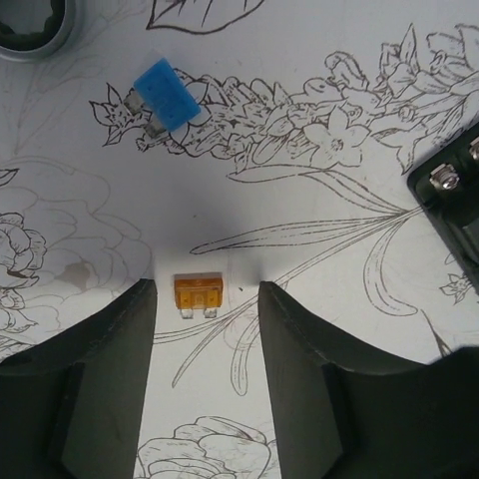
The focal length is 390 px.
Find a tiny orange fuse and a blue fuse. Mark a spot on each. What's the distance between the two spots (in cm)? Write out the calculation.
Tiny orange fuse: at (197, 291), depth ≈ 15.4 cm
Blue fuse: at (160, 90), depth ≈ 11.8 cm
Offset across the image ≈ 6.7 cm
Depth offset = 15.4 − 11.8 = 3.6 cm
Straight-line distance = √(offset across the image² + depth offset²) = √(6.7² + 3.6²) = 7.6 cm
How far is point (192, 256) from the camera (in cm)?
15.0
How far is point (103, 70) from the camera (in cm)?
11.7
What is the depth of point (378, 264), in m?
0.16
